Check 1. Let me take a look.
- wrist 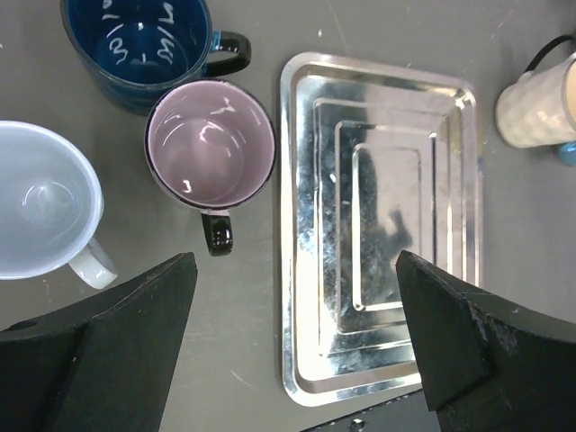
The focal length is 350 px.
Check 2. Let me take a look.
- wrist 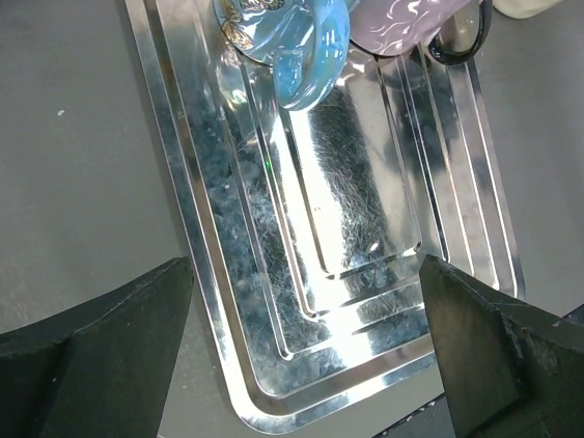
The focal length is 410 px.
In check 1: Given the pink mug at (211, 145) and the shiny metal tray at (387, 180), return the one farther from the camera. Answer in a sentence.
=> I'd go with the shiny metal tray.
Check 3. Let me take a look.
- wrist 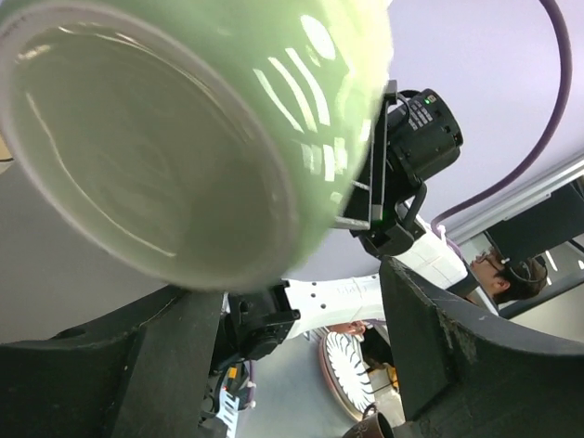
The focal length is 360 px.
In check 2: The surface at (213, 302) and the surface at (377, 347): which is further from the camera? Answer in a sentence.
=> It's the surface at (377, 347).
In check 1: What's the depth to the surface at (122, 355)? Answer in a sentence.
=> Its depth is about 89 mm.
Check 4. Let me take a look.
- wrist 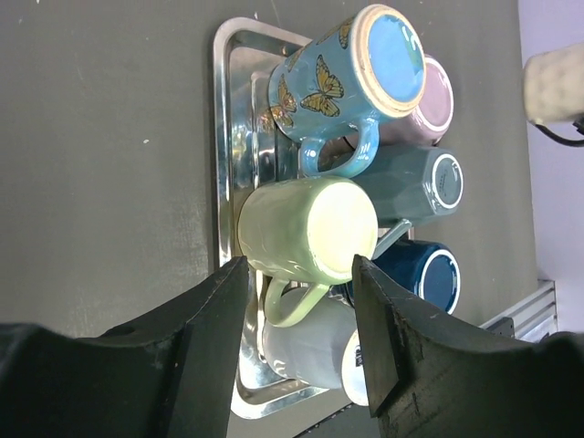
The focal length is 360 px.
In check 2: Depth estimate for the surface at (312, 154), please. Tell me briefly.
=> Depth: 293 mm.
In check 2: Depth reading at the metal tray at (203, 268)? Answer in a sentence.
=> I'd estimate 261 mm.
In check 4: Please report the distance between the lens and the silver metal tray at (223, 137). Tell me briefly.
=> Roughly 295 mm from the viewpoint.
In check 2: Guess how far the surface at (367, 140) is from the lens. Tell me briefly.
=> Looks like 308 mm.
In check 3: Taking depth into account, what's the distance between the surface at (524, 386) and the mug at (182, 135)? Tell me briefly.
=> ~69 mm
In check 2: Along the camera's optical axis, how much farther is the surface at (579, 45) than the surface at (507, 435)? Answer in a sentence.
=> The surface at (579, 45) is farther by 303 mm.
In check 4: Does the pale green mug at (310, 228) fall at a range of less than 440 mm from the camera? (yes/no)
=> yes
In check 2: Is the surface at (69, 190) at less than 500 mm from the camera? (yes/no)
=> yes
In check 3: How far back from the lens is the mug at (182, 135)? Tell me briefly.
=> 68 mm or so.
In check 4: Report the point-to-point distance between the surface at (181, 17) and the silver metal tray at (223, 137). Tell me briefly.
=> Close to 100 mm.
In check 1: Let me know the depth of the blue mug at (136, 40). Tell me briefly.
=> Close to 280 mm.
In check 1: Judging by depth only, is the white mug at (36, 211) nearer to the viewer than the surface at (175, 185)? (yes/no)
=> yes
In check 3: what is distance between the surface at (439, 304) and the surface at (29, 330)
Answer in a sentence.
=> I get 381 mm.
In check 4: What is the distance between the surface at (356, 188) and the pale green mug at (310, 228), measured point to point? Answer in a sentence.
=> I'd say 54 mm.
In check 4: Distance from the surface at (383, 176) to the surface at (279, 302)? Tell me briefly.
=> Close to 143 mm.
